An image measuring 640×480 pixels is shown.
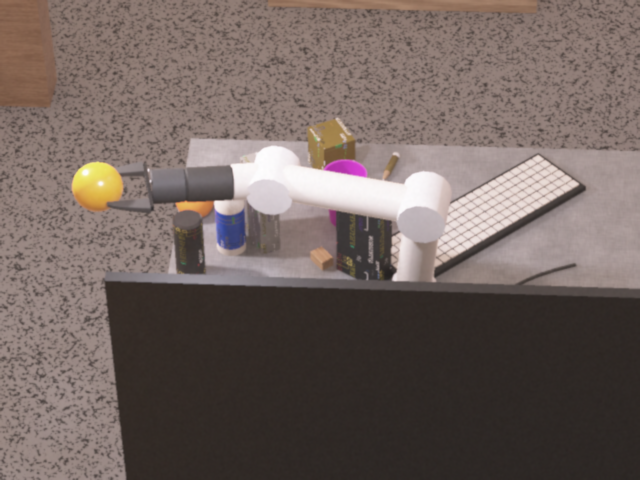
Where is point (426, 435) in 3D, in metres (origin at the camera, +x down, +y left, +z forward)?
(0.307, -0.167, 3.266)

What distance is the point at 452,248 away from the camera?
377.9cm

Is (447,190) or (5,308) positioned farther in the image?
(5,308)

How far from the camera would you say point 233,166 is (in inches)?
136.78

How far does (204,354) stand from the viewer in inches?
125.00

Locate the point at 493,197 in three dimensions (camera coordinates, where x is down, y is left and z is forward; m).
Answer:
(-0.079, -0.324, 3.883)

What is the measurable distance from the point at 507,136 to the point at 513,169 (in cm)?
137.3

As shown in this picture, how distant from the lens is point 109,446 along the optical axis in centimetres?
452.3

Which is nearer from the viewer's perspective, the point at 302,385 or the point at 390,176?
the point at 302,385

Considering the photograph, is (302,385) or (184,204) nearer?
(302,385)

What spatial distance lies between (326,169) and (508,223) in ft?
1.15

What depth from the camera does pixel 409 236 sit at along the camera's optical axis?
3355mm

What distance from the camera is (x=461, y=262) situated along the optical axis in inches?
148.39

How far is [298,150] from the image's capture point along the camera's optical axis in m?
4.02

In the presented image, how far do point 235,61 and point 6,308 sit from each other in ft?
3.52

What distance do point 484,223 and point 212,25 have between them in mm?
2020

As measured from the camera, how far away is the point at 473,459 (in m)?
3.30
